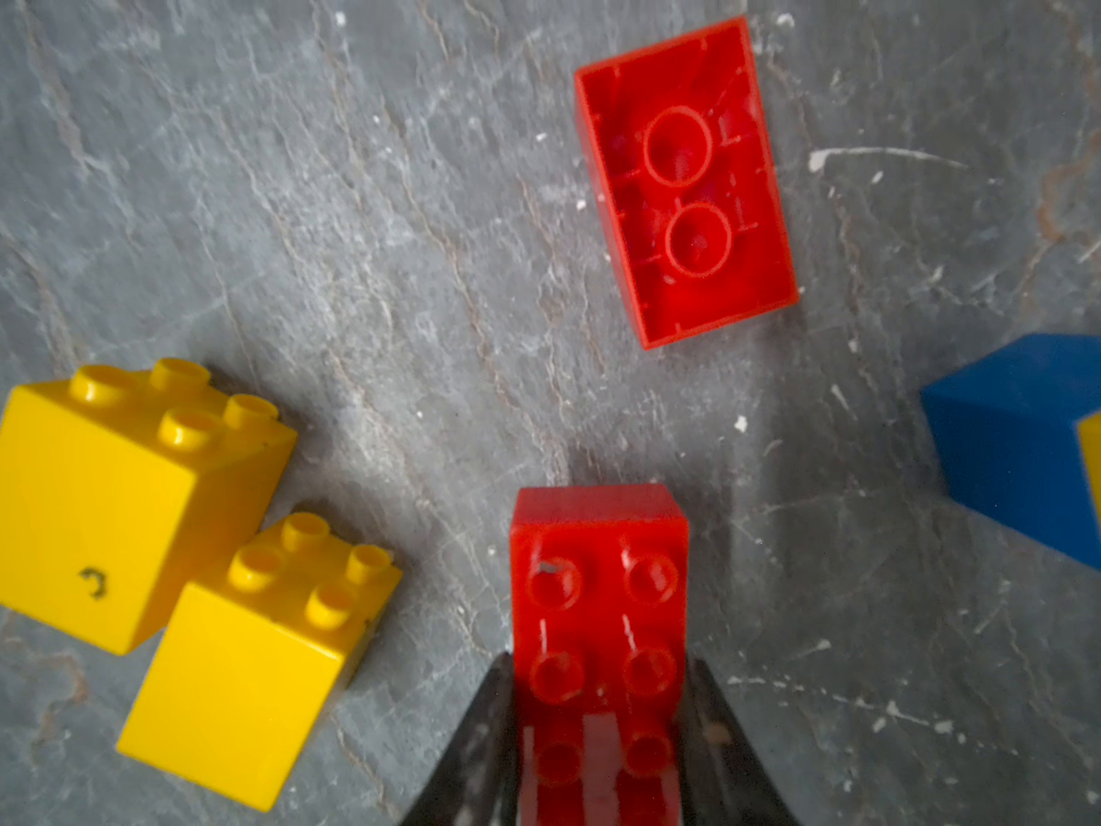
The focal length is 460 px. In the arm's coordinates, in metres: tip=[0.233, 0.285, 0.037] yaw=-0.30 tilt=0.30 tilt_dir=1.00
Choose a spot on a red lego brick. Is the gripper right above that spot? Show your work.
Red lego brick: at (599, 572)
Spot straight below the gripper: (610, 677)
Gap right in the picture: about -0.002 m
Gap up in the picture: about 0.028 m
Picture right, in the arm's axes = (cos(yaw), sin(yaw)) = (cos(-0.30), sin(-0.30)) = (0.955, -0.296)
Picture up, in the arm's axes = (-sin(yaw), cos(yaw)) = (0.296, 0.955)
Move = gap right * picture right + gap up * picture up = -0.002 * (0.955, -0.296) + 0.028 * (0.296, 0.955) = (0.006, 0.027) m
New position = tip + move = (0.233, 0.285) + (0.006, 0.027) = (0.239, 0.312) m
Distance to move = sqrt(0.006^2 + 0.027^2) = 0.028 m
Lined up (within 0.02 m)? 0.028 >= 0.02, so no
